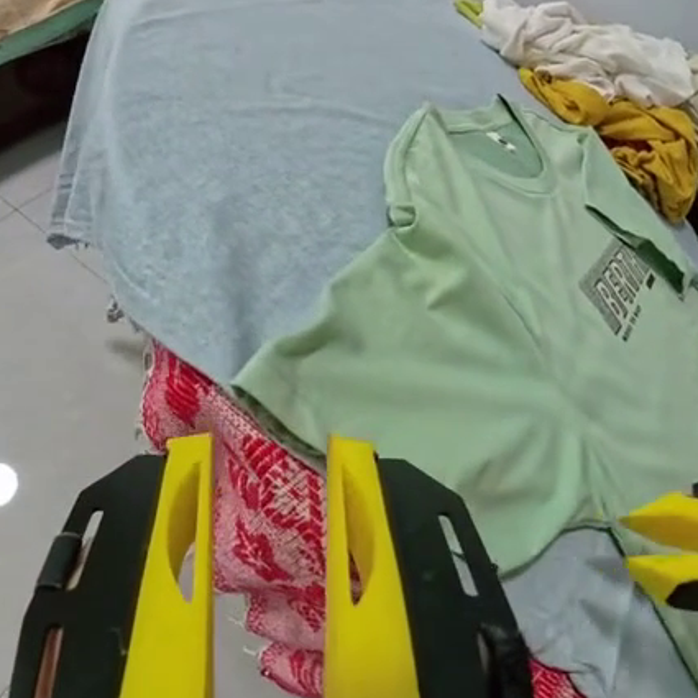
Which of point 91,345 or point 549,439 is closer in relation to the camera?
point 549,439

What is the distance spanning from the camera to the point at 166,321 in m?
0.211

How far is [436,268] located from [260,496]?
0.177 m

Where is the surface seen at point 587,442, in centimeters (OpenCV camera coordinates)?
(16.0, 5.4, 28.6)

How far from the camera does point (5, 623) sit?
2.019 feet

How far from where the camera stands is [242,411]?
20.3 centimetres

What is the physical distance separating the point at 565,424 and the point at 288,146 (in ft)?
0.849

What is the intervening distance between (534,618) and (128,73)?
0.448m

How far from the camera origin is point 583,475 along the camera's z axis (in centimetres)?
26.4

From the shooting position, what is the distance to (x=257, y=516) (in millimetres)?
222

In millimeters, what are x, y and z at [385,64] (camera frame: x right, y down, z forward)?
(49, -308, 466)

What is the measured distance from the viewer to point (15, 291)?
3.138 feet

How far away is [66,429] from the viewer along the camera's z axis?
86.1 cm

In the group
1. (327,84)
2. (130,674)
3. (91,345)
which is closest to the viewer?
(130,674)

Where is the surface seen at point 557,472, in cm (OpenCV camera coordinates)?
(12.4, 6.6, 25.3)

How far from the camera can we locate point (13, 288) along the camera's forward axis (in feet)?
3.150

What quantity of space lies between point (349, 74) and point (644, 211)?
0.435 metres

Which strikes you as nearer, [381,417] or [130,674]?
[130,674]

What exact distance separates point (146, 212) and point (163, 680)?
23.6cm

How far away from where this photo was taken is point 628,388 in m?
0.361

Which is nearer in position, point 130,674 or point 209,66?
point 130,674

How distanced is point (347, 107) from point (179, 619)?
403 mm

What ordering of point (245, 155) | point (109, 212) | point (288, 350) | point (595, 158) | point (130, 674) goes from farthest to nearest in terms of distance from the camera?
point (595, 158) → point (245, 155) → point (109, 212) → point (288, 350) → point (130, 674)
